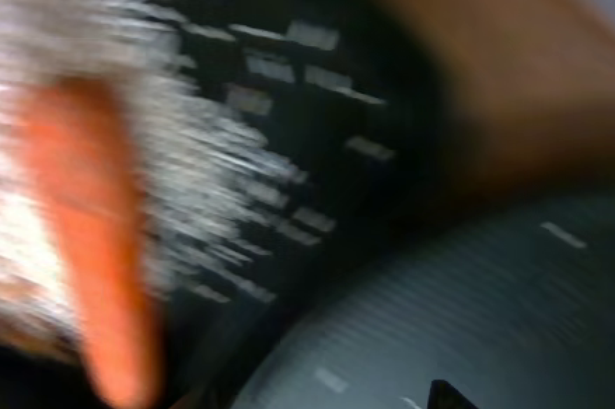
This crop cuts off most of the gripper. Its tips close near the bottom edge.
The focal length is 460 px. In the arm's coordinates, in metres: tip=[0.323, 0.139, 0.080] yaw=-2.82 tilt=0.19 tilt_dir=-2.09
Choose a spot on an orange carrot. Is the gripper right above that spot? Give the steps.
Orange carrot: at (94, 231)
Spot straight below the gripper: (292, 256)
Error right in the picture ≈ -0.060 m
Error up in the picture ≈ 0.022 m
Picture right, in the arm's axes = (cos(yaw), sin(yaw)) = (cos(-2.82), sin(-2.82)) = (-0.949, -0.316)
Picture up, in the arm's axes = (-sin(yaw), cos(yaw)) = (0.316, -0.949)
Move = error right * picture right + error up * picture up = -0.060 * (-0.949, -0.316) + 0.022 * (0.316, -0.949) = (0.064, -0.002) m
Goal = tip + move = (0.323, 0.139) + (0.064, -0.002) = (0.387, 0.137) m
Distance to move = sqrt(0.064^2 + (-0.002)^2) = 0.064 m
Lined up (within 0.02 m)? 0.064 >= 0.02, so no
